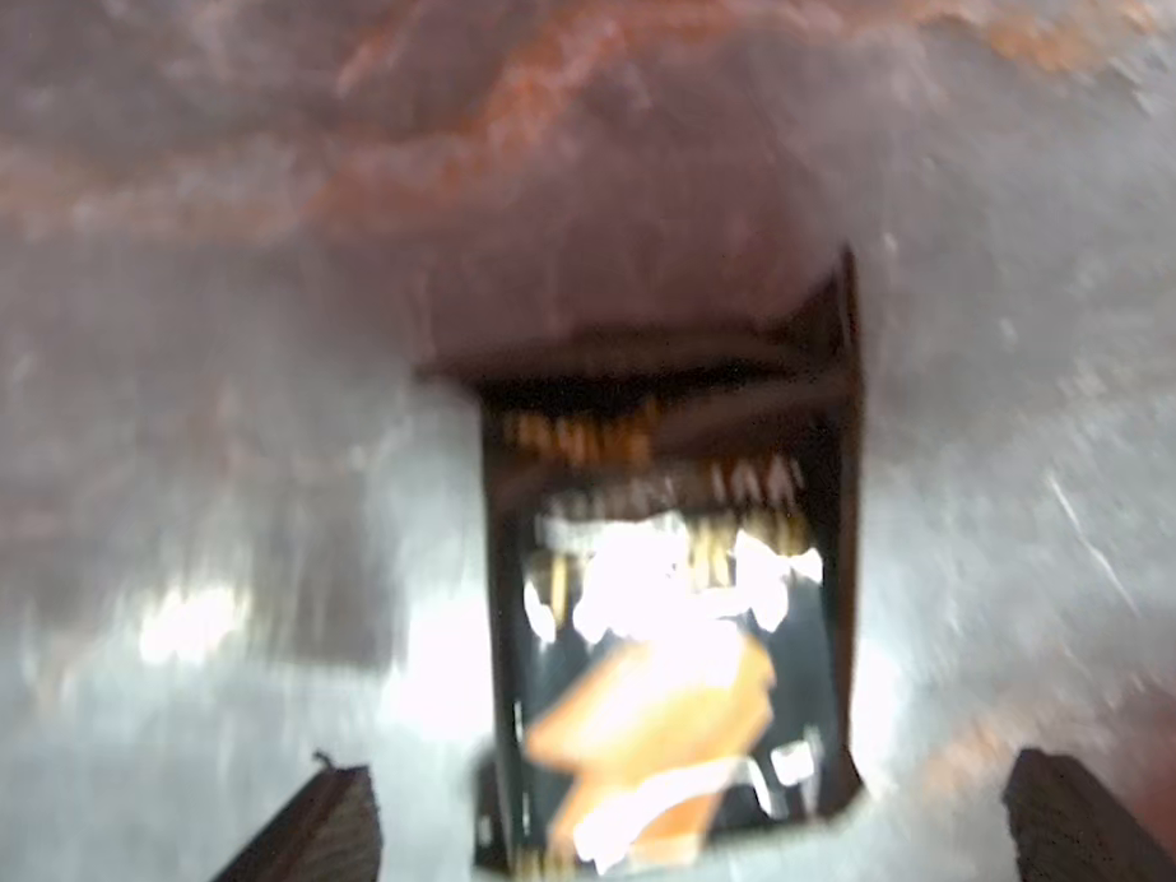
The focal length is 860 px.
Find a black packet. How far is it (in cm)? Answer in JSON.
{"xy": [668, 442], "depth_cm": 8.6}
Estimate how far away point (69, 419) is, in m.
0.093
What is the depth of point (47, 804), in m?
0.104
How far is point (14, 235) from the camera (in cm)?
8.7
